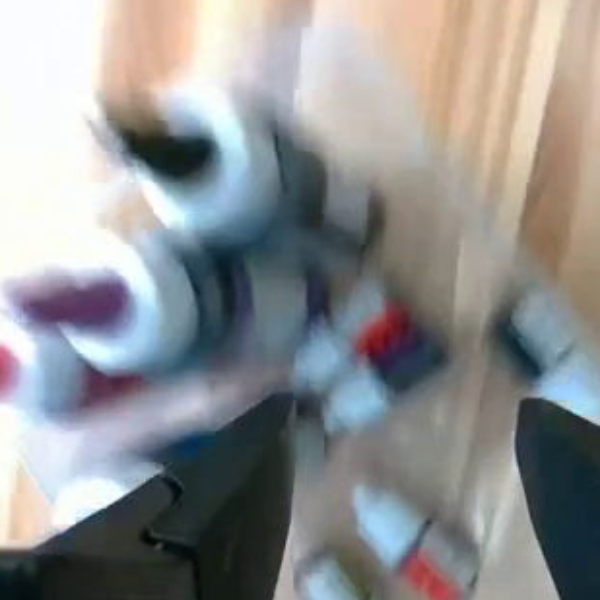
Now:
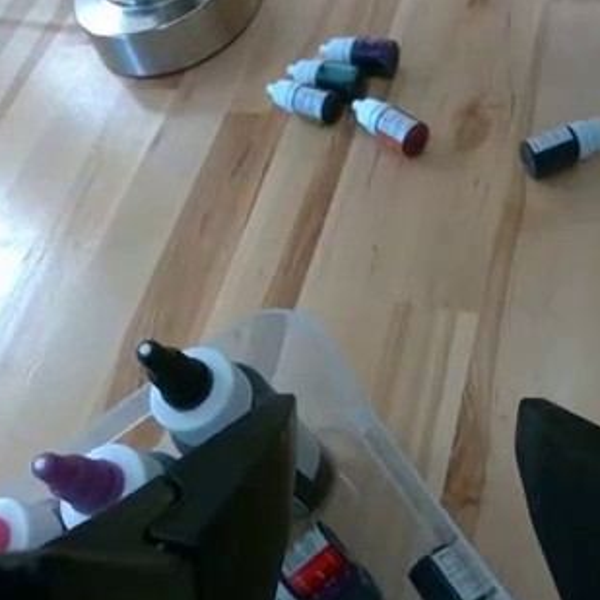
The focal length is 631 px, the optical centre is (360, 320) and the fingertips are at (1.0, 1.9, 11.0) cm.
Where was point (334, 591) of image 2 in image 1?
[399, 348]
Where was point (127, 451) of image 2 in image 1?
[132, 258]
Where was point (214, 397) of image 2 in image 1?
[223, 177]
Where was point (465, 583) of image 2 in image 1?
[552, 334]
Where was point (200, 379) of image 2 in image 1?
[201, 157]
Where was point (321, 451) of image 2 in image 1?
[368, 192]
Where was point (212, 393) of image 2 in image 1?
[220, 172]
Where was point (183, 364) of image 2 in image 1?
[170, 147]
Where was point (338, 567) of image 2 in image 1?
[400, 325]
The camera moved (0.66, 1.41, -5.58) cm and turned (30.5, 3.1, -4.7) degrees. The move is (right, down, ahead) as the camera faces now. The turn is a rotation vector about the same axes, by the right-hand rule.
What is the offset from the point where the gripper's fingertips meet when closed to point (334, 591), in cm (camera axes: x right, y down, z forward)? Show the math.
Same point in image 1: (399, 348)
Lens distortion: small
Without the rotation = (399, 348) rotated by (-30.5, -3.1, 4.7) degrees = (349, 732)
Disparity in y = 732 - 591 = 141 px
Pixels from centre = 732 - 320 = 412 px
Depth = (focal length × move down - pixels from centre × move ahead) / disparity = (631 × 1.41 - 412 × (-5.58)) / 141 = (889.71 - (-2298.96)) / 141 = 3188.67 / 141 = 22.6 cm
Right of the camera = (x - centre x) × depth / focal length = (334 - 360) × 22.6 / 631 = -0.9 cm
Down from the camera = (y - centre y) × depth / focal length = (591 - 320) × 22.6 / 631 = 9.7 cm
From the fingertips = (right, down, depth) - fingertips = (-0.9, 9.7, 22.6) - (1.0, 1.9, 11.0) = (-1.9, 7.8, 11.6) cm
Between the fingers? no
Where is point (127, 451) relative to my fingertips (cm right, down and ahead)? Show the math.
Same point in image 1: (132, 258)
Lens distortion: small
Without the rotation = (132, 258) rotated by (-30.5, -3.1, 4.7) degrees = (61, 591)
Disparity in y = 591 - 451 = 140 px
Pixels from centre = 591 - 320 = 271 px
Depth = (focal length × move down - pixels from centre × move ahead) / disparity = (631 × 1.41 - 271 × (-5.58)) / 140 = (889.71 - (-1512.18)) / 140 = 2401.89 / 140 = 17.2 cm
Right of the camera = (x - centre x) × depth / focal length = (127 - 360) × 17.2 / 631 = -6.4 cm
Down from the camera = (y - centre y) × depth / focal length = (451 - 320) × 17.2 / 631 = 3.6 cm
From the fingertips = (right, down, depth) - fingertips = (-6.4, 3.6, 17.2) - (1.0, 1.9, 11.0) = (-7.4, 1.7, 6.2) cm
Between the fingers? no
